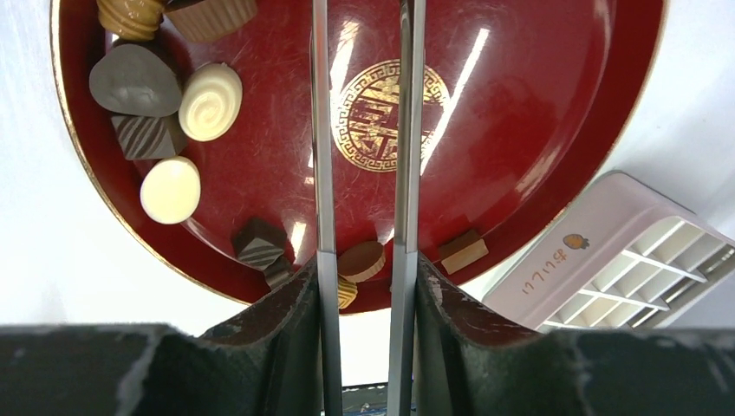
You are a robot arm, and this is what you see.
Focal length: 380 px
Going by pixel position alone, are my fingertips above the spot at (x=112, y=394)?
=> yes
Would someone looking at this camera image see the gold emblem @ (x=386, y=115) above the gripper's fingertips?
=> yes
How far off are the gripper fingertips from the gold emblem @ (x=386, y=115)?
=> approximately 3.8 inches
